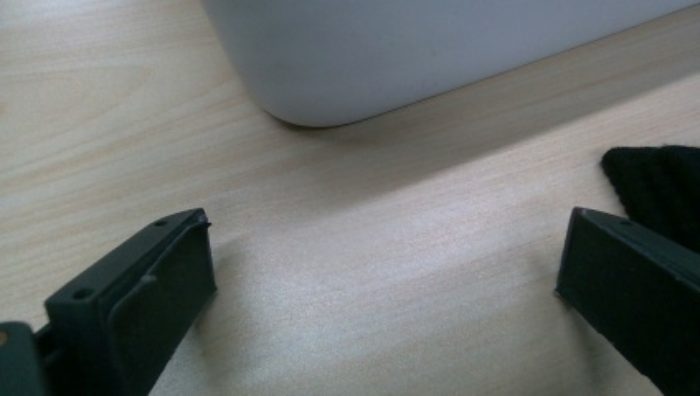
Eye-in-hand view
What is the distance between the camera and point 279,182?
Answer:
Somewhere near 4.3 in.
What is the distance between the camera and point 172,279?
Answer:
Somewhere near 2.7 in.
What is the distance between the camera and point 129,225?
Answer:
Somewhere near 4.1 in.
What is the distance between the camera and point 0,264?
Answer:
Somewhere near 3.8 in.
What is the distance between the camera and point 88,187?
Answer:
Somewhere near 4.3 in.
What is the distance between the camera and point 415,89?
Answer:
Somewhere near 4.3 in.
